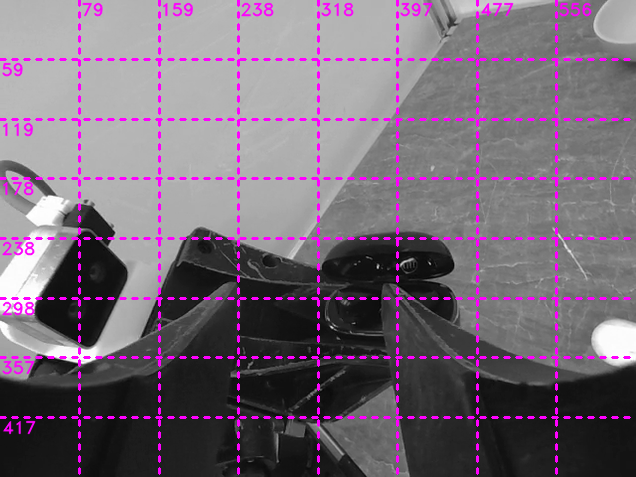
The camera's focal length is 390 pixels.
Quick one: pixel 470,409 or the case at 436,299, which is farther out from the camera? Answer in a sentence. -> It would be the case at 436,299.
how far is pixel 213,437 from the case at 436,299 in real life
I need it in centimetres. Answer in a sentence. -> That's roughly 9.2 cm.
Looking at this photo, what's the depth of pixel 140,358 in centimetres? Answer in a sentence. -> Pixel 140,358 sits about 8.1 cm away.
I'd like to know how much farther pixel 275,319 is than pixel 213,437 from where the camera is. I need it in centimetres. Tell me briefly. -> by 7.5 cm
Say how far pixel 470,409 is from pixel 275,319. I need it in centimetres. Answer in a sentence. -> I'd say 12.7 cm.
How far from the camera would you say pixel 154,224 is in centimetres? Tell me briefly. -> Depth: 59.8 cm.
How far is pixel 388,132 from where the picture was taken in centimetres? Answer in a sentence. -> It's roughly 68.6 cm from the lens.
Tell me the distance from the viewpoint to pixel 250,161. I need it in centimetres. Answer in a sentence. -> Pixel 250,161 sits about 65.6 cm away.
